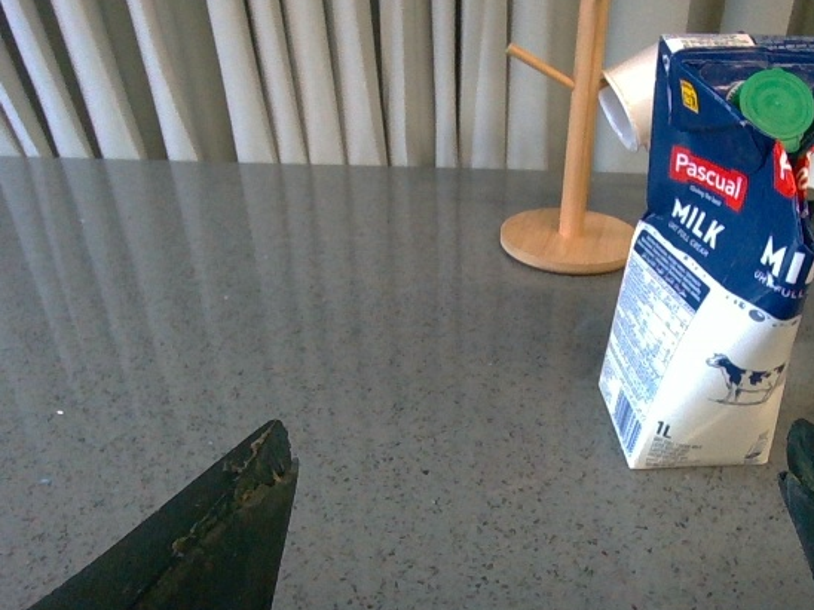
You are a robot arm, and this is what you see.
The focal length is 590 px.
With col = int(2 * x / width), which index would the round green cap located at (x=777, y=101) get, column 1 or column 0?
column 1
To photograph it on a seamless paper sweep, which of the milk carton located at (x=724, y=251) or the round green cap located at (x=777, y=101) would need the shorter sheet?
the round green cap
